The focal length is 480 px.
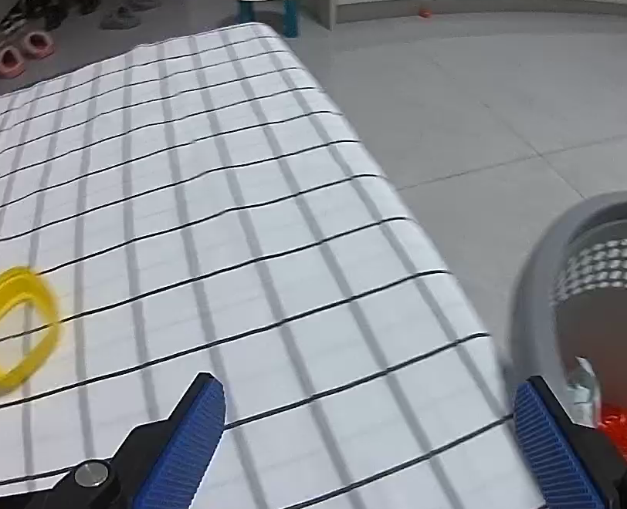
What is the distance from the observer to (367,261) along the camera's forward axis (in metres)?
0.270

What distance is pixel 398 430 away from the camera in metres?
0.202

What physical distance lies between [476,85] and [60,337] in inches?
52.65

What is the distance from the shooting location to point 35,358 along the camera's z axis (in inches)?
9.13

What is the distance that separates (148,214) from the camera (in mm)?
311

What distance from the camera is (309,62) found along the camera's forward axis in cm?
141.7

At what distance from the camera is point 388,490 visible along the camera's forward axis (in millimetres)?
184

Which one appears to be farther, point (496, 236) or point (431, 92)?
point (431, 92)

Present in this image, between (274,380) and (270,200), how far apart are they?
0.427ft

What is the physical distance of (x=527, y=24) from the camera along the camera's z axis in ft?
5.462

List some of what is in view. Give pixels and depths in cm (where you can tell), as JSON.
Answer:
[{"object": "yellow plastic ring", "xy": [6, 336]}, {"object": "checked tablecloth", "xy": [216, 174], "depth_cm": 33.3}, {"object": "basket", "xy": [531, 282], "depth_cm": 22.1}]

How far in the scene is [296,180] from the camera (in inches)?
12.76

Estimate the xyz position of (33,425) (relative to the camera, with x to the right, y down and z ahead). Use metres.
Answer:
(-0.153, 0.089, 0.211)

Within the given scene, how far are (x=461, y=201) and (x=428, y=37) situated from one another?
2.916 ft

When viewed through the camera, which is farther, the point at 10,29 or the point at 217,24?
the point at 10,29

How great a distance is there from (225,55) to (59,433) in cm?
40.7

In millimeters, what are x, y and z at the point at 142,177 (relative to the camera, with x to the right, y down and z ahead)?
(-130, -57, 338)

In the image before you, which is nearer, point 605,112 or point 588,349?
point 588,349
